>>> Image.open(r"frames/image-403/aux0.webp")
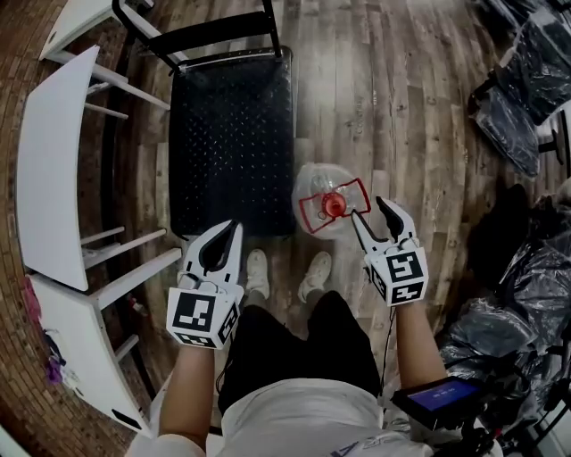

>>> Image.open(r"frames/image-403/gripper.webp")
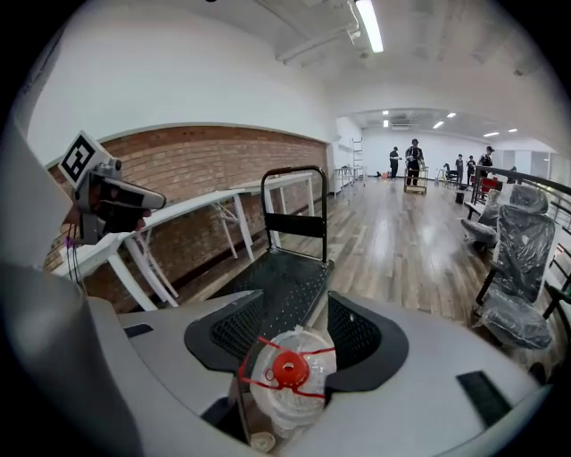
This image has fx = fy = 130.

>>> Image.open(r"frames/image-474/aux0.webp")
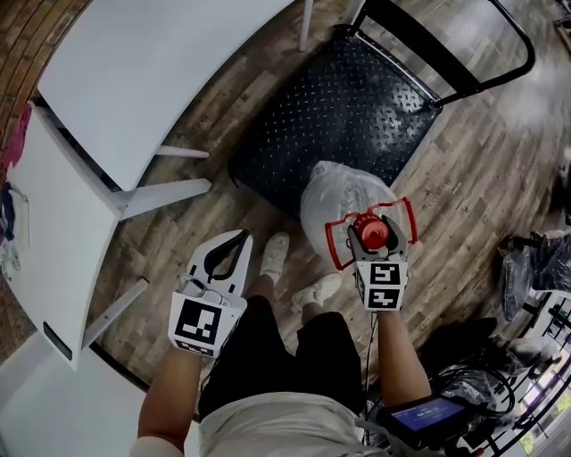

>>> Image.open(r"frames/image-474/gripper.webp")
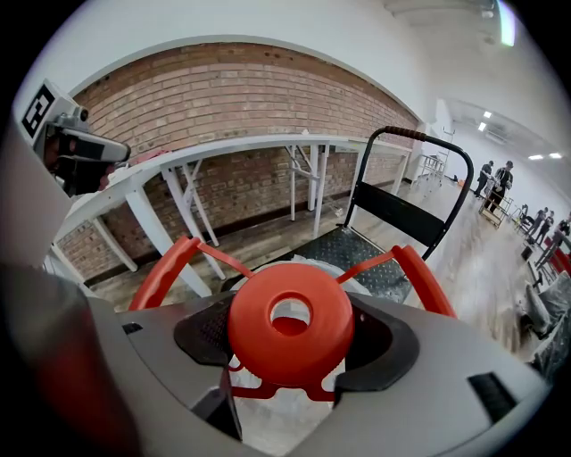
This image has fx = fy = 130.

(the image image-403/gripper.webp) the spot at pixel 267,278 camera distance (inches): 34.4
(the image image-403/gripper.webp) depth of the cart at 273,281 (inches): 33.2
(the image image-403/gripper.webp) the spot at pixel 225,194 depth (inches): 31.1
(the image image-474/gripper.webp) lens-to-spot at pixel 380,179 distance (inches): 76.9
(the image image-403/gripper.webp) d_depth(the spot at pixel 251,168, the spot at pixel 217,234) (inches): 8.7
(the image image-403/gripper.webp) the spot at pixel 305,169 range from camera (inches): 29.6
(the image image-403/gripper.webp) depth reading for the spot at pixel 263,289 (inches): 30.8
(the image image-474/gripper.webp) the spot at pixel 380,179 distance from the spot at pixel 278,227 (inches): 76.4
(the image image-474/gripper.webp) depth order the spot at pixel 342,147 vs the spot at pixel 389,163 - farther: spot at pixel 389,163
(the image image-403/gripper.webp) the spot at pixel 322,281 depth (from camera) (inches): 31.1
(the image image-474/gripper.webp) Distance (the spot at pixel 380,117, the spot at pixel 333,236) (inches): 69.4
